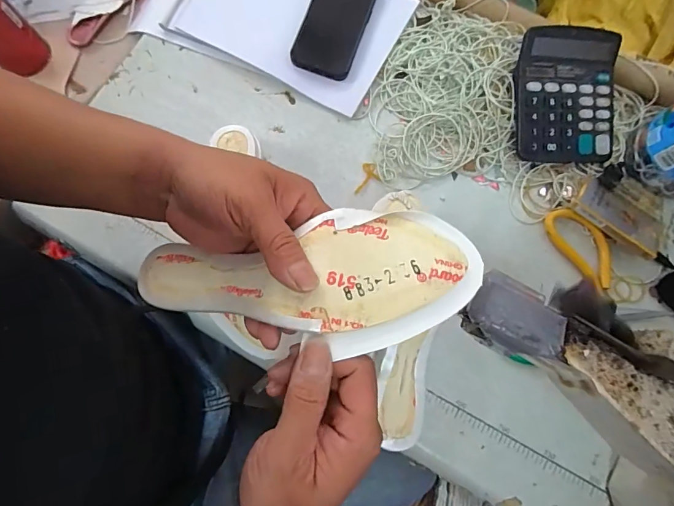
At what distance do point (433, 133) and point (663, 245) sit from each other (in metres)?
0.288

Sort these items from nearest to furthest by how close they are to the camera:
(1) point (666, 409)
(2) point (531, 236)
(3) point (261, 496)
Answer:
(3) point (261, 496) < (1) point (666, 409) < (2) point (531, 236)

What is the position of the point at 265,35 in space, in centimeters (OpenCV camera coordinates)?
(-8.9, -27.2, 51.3)

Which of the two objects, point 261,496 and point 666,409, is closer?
point 261,496

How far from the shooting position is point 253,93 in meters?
0.514

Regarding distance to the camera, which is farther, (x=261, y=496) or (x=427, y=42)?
(x=427, y=42)

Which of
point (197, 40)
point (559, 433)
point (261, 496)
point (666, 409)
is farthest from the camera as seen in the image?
point (197, 40)

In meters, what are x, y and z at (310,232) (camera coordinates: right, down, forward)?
(-0.017, -0.014, 0.271)

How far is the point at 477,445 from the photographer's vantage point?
42.0 centimetres

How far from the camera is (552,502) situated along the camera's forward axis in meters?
0.408

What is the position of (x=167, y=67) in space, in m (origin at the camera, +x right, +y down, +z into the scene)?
(-0.216, -0.235, 0.522)

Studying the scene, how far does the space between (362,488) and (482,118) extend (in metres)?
0.463

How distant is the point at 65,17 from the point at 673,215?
0.806 meters

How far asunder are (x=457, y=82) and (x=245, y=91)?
25.9 cm

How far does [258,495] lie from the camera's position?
0.748 ft

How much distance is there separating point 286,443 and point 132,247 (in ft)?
1.108

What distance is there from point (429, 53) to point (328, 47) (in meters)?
0.124

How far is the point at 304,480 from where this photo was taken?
8.86 inches

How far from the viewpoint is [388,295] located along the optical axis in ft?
0.837

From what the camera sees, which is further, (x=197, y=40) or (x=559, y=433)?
(x=197, y=40)

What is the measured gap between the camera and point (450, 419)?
42.5 cm

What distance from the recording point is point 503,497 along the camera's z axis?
1.346ft

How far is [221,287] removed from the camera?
299mm
